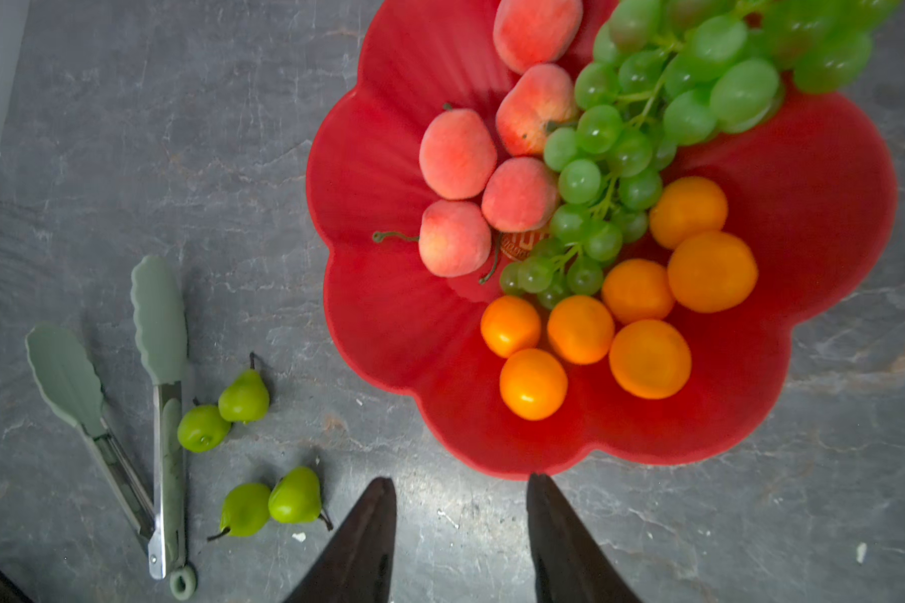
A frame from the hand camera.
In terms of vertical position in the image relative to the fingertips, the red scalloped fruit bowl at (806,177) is further up.
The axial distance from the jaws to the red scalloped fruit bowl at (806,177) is 9 cm.
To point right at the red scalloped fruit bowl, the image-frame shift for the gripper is up.
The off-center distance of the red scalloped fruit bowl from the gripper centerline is 14 cm to the right.
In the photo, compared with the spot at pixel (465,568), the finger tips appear higher.
